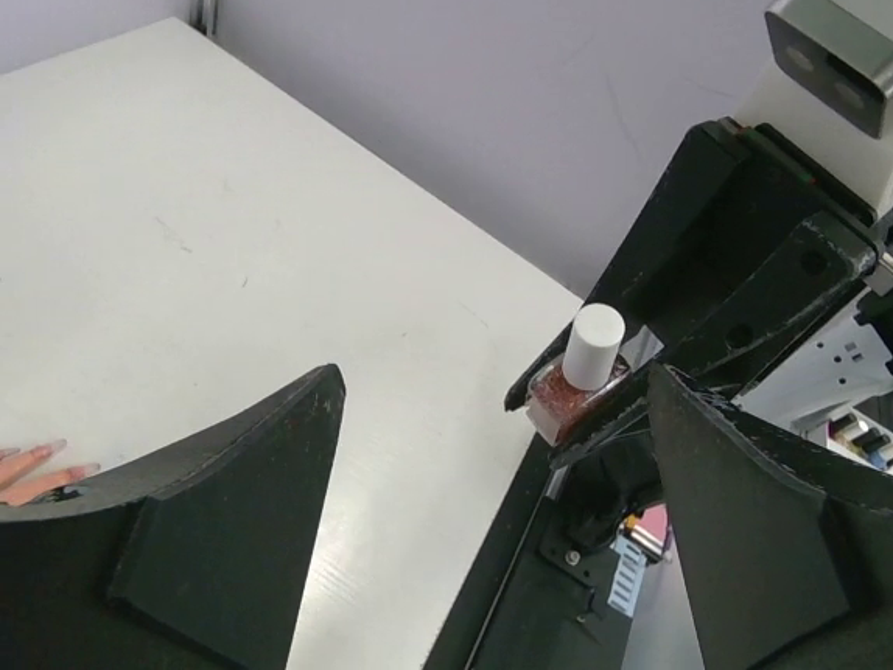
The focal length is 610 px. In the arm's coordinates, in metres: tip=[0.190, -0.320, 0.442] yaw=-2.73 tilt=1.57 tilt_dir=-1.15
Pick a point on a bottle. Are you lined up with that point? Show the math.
Bottle: at (579, 378)
Spot straight below the gripper: (266, 660)
Offset right in the picture ≈ 0.042 m
Offset up in the picture ≈ 0.026 m
Picture right, in the arm's axes = (cos(yaw), sin(yaw)) = (cos(-2.73), sin(-2.73)) = (-0.916, -0.400)
Picture up, in the arm's axes = (-sin(yaw), cos(yaw)) = (0.400, -0.916)
Move = offset right · picture right + offset up · picture up = 0.042 · (-0.916, -0.400) + 0.026 · (0.400, -0.916) = (-0.028, -0.041) m
Target = tip + move = (0.190, -0.320) + (-0.028, -0.041) = (0.162, -0.361) m
Length of the move = √((-0.028)² + (-0.041)²) = 0.050 m
Lined up (within 0.02 m)? 0.050 ≥ 0.02, so no
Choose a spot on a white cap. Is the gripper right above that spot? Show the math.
White cap: at (599, 327)
Spot straight below the gripper: (266, 660)
Offset right in the picture ≈ 0.038 m
Offset up in the picture ≈ 0.032 m
Picture right, in the arm's axes = (cos(yaw), sin(yaw)) = (cos(-2.73), sin(-2.73)) = (-0.916, -0.400)
Picture up, in the arm's axes = (-sin(yaw), cos(yaw)) = (0.400, -0.916)
Move = offset right · picture right + offset up · picture up = 0.038 · (-0.916, -0.400) + 0.032 · (0.400, -0.916) = (-0.022, -0.045) m
Target = tip + move = (0.190, -0.320) + (-0.022, -0.045) = (0.168, -0.365) m
Length of the move = √((-0.022)² + (-0.045)²) = 0.050 m
Lined up (within 0.02 m)? 0.050 ≥ 0.02, so no
